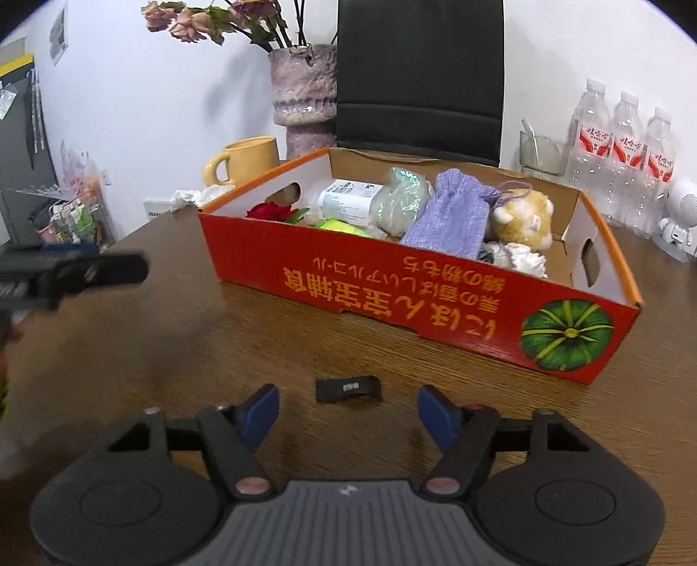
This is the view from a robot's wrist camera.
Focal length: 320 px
> Measured from the camera, is the spot at [515, 254] farther than the spot at [442, 323]? (yes/no)
Yes
> camera to the spot at [603, 311] distance pls
About 5.5 inches
> More than 7 inches between the camera and the spot at [497, 184]? (yes/no)
Yes
